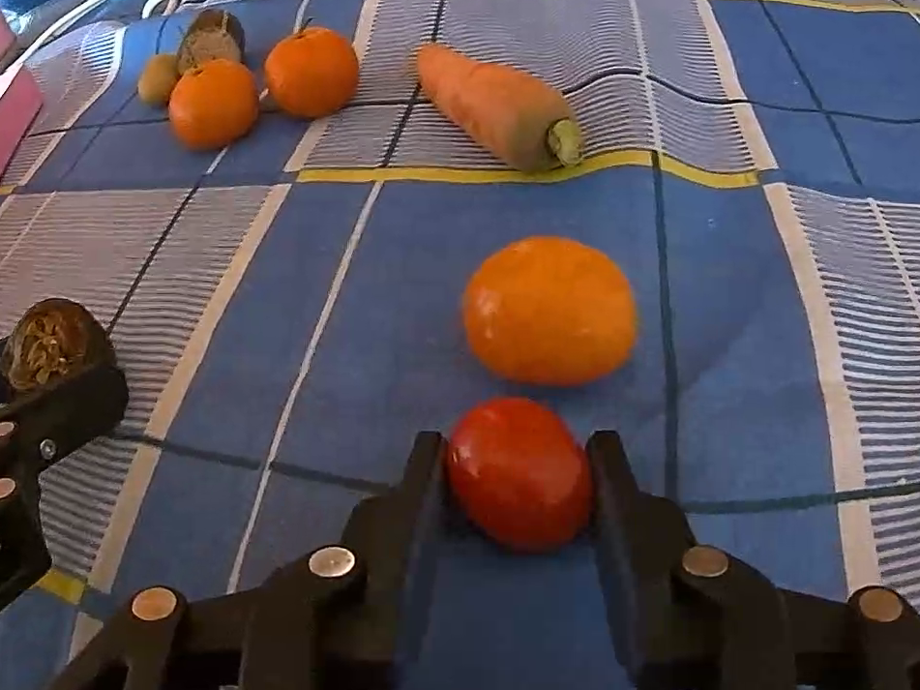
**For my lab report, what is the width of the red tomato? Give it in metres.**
0.025 m

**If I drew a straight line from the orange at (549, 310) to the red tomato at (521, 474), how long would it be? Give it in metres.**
0.037 m

